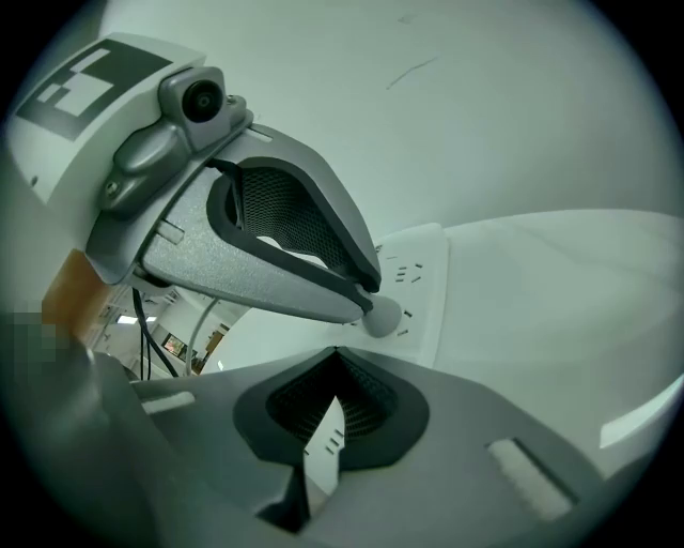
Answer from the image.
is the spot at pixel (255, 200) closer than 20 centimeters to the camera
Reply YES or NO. YES
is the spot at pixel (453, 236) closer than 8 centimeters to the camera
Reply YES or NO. NO
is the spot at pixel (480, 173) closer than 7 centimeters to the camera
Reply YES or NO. NO
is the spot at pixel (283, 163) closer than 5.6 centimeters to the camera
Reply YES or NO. NO
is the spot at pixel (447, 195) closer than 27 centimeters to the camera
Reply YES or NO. YES
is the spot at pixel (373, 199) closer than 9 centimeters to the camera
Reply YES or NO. NO
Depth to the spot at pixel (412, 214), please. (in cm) roughly 19.1 centimeters
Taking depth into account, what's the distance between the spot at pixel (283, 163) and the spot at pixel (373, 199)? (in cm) roughly 13.6 centimeters
